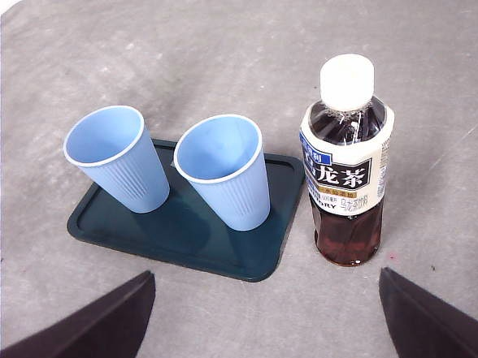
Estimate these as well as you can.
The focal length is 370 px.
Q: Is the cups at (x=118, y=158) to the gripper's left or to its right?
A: left
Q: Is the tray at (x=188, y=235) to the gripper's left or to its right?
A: left
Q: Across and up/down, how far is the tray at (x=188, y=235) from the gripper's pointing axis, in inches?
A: 3.5 left, 4.7 down
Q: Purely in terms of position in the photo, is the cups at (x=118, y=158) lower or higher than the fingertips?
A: Higher
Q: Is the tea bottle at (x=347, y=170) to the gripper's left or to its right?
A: right
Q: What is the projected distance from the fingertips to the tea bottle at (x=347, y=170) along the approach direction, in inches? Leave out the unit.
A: 4.8
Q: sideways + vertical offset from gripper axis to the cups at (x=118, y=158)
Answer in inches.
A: 5.6 left, 0.9 down
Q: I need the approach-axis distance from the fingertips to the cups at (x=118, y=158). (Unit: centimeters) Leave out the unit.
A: 23.6
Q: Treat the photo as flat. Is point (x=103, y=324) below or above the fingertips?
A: Below
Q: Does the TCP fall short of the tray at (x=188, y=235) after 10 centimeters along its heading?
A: Yes
